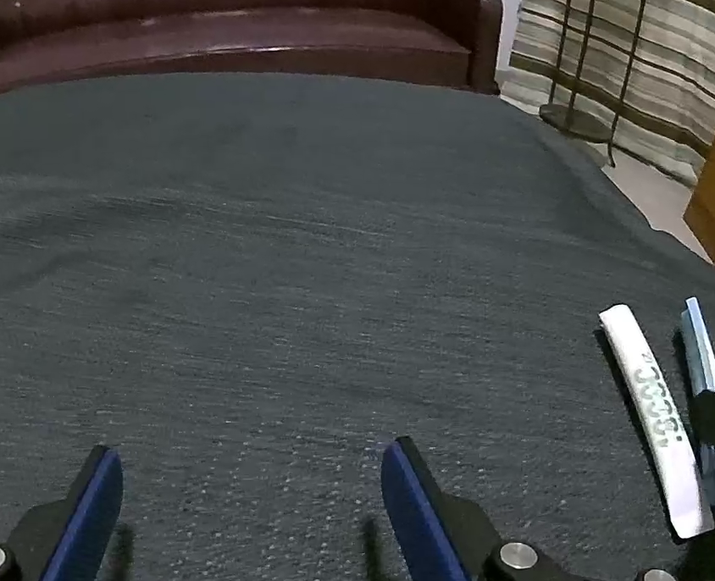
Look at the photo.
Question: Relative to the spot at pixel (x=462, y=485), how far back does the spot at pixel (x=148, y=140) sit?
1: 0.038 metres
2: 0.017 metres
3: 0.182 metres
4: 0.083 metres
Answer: 3

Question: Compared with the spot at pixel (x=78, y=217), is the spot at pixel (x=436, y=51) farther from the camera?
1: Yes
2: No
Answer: 1

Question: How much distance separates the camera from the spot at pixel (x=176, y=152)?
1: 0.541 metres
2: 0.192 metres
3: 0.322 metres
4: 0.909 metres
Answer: 3

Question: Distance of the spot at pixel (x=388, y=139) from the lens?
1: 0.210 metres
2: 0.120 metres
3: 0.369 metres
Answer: 3

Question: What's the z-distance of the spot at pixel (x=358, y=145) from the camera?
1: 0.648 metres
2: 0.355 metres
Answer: 2

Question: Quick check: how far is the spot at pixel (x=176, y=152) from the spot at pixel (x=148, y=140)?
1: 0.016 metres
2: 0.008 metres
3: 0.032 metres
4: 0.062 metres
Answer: 3

